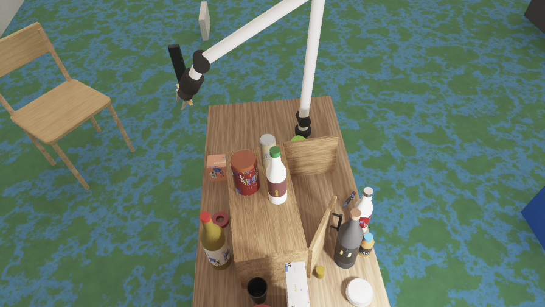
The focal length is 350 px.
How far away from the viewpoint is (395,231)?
76.17 inches

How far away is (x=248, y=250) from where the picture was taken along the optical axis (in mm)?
1028

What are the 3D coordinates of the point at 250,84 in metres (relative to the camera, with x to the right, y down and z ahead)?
(-0.179, -0.567, 2.874)

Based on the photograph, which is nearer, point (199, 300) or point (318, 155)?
point (199, 300)

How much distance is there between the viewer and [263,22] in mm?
1142

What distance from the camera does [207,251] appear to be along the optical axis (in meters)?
1.11

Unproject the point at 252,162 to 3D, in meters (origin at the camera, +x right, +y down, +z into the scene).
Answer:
(-0.061, 0.027, 1.068)

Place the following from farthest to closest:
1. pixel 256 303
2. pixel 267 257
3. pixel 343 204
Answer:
pixel 343 204 → pixel 256 303 → pixel 267 257

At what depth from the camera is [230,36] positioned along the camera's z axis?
115.7 cm

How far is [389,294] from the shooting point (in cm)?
171.2

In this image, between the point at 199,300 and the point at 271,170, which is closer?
the point at 271,170

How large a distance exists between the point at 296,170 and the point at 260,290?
1.622 feet

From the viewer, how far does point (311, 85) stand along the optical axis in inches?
55.47

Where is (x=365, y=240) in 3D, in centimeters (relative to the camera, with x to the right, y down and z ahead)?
(31.0, 28.8, 115.1)

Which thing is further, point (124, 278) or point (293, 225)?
point (124, 278)

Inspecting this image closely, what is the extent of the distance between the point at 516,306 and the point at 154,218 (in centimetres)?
194.2

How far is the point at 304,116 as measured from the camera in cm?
152.8

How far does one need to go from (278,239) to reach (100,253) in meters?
1.35

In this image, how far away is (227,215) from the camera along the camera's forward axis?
52.45 inches

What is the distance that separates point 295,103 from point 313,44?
1.733 ft

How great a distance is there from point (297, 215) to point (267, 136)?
277 millimetres

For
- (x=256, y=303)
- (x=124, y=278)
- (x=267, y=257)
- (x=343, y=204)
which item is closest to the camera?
(x=267, y=257)

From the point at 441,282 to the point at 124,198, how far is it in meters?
1.86
